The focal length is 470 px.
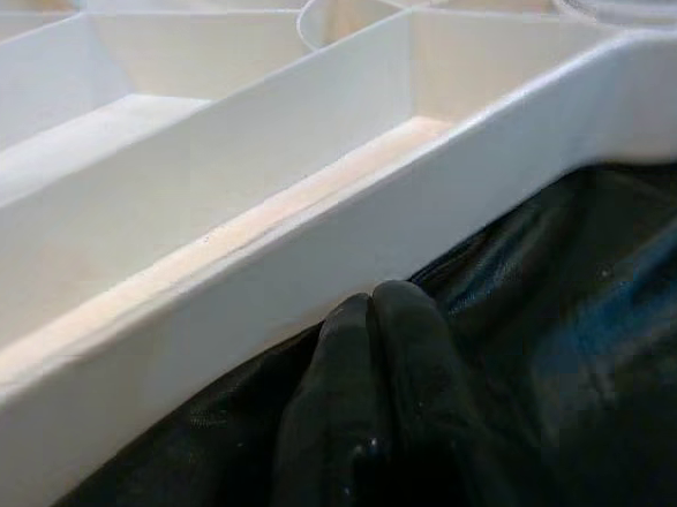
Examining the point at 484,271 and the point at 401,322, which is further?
the point at 484,271

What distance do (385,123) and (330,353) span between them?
0.10m

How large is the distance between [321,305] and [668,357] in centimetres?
6.2

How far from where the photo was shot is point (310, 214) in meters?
0.08

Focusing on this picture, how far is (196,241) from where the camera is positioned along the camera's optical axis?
12.1cm

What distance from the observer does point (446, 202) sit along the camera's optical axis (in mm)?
95

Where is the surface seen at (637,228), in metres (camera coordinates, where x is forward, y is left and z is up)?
(0.101, -0.065, 0.005)

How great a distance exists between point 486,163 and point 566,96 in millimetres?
22

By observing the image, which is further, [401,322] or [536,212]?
[536,212]

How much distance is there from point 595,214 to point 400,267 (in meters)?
0.05

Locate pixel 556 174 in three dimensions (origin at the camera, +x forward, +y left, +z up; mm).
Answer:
(113, -53, 19)

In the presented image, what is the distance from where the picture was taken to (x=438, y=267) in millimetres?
104

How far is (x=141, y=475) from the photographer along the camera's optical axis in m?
0.07

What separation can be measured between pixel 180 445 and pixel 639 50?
0.12m

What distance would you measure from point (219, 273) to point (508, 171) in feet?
0.21

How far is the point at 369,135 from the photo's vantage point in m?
0.14

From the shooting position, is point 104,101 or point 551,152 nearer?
point 551,152

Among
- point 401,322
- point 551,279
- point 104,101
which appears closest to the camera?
point 401,322

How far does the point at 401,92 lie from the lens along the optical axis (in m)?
0.15

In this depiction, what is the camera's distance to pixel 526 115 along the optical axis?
0.303 feet

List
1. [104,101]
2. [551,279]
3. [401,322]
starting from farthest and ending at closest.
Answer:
1. [104,101]
2. [551,279]
3. [401,322]

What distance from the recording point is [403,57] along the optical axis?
0.464ft

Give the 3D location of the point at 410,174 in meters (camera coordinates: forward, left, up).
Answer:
(0.084, -0.013, 0.014)
